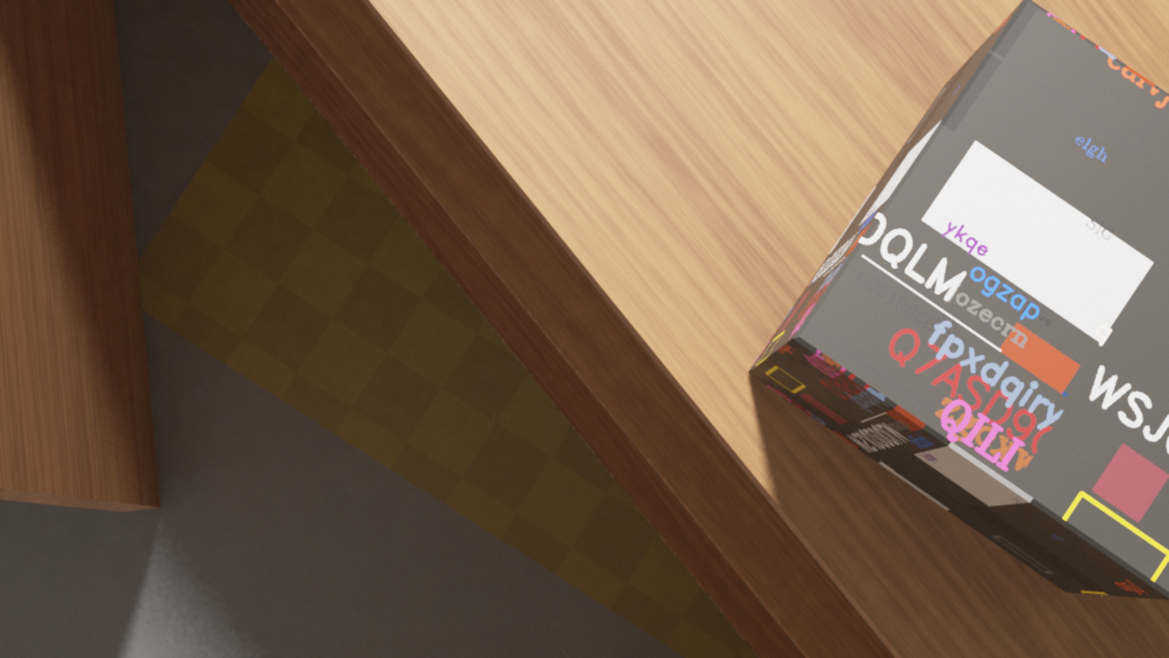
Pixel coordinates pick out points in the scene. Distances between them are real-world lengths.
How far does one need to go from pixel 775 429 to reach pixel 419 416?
1.365 ft

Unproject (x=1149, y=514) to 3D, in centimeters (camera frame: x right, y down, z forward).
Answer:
(9.3, 3.1, 37.7)

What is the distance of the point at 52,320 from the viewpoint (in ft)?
2.213

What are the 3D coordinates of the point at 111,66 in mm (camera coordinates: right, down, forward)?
(-173, -96, 842)

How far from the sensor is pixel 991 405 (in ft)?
1.239

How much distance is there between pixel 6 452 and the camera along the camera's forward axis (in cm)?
59.3

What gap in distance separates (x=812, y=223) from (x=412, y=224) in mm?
412

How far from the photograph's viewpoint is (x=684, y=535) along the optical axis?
843mm

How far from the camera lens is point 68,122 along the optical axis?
737mm

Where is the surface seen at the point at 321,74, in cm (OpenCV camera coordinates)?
(-9.8, -9.5, 85.6)

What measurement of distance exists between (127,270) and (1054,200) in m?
0.507

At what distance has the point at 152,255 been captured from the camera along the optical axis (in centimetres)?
85.7

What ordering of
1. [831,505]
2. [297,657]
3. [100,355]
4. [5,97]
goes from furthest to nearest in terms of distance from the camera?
1. [297,657]
2. [100,355]
3. [5,97]
4. [831,505]

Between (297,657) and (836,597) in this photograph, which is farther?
(297,657)

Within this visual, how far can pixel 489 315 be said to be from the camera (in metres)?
0.849

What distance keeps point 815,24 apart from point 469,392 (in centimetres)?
41.6

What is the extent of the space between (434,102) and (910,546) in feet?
0.839

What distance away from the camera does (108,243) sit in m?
0.791

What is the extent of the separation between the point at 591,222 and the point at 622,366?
0.199 metres

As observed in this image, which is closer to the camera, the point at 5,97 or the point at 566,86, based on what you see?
the point at 566,86

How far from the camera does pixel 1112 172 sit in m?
0.382

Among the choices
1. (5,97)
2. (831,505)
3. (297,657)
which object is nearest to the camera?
(831,505)

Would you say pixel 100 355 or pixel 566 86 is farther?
pixel 100 355
